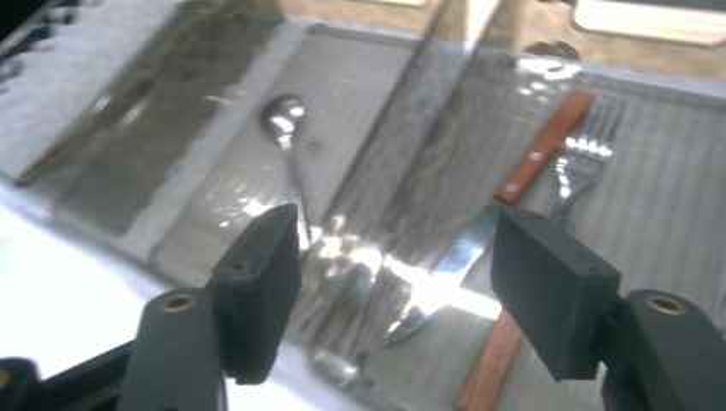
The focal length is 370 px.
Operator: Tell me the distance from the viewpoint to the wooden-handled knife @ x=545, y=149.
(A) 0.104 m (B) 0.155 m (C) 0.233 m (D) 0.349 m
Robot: (C) 0.233 m
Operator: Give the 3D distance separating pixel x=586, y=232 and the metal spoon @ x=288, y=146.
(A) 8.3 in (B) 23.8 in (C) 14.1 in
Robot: (A) 8.3 in
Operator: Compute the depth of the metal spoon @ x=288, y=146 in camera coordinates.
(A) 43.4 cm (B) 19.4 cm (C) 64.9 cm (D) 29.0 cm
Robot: (D) 29.0 cm
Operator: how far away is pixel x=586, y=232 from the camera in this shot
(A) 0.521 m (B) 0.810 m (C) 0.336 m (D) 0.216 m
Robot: (D) 0.216 m
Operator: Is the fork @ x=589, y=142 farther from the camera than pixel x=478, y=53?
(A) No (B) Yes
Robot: (B) Yes
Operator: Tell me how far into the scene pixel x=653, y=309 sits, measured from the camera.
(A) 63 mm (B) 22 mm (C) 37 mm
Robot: (A) 63 mm
